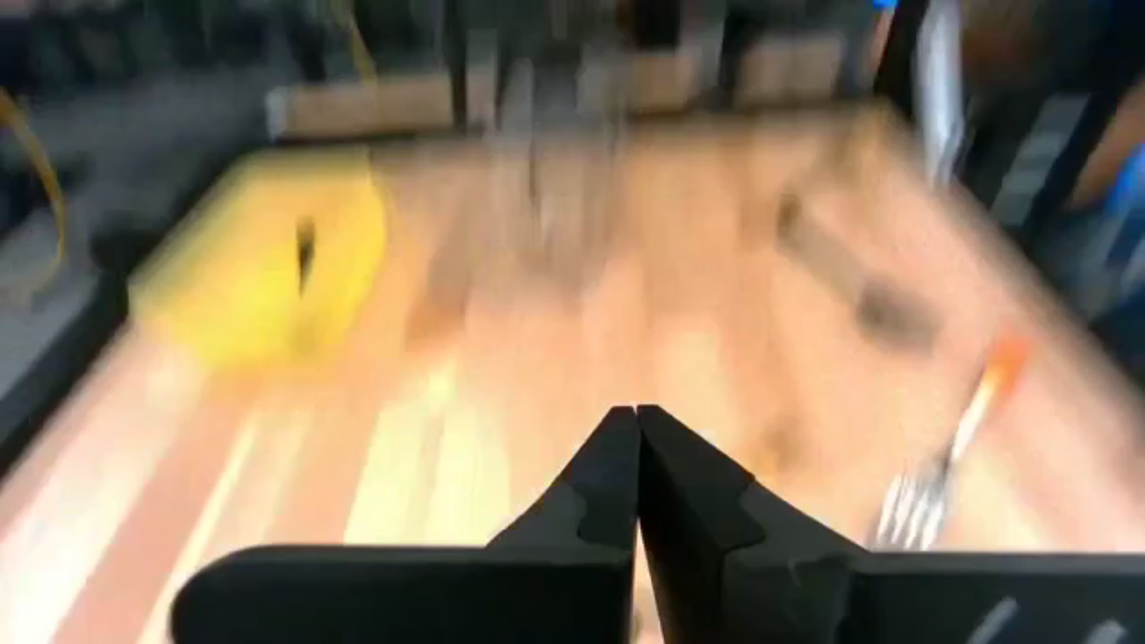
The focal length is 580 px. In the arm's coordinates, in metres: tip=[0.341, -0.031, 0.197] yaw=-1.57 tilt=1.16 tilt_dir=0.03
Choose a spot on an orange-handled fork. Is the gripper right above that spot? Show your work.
Orange-handled fork: at (916, 501)
Where the gripper would land: below the picture
Offset right in the picture ≈ 0.158 m
Offset up in the picture ≈ 0.095 m
Picture right, in the arm's axes = (cos(yaw), sin(yaw)) = (cos(-1.57), sin(-1.57)) = (0.001, -1.000)
Picture up, in the arm's axes = (-sin(yaw), cos(yaw)) = (1.000, 0.001)
Move = offset right × picture right + offset up × picture up = 0.158 × (0.001, -1.000) + 0.095 × (1.000, 0.001) = (0.095, -0.158) m
Target = tip + move = (0.341, -0.031) + (0.095, -0.158) = (0.436, -0.189) m
Length of the move = √(0.095² + (-0.158)²) = 0.184 m
Lined up (within 0.02 m)? 0.184 ≥ 0.02, so no
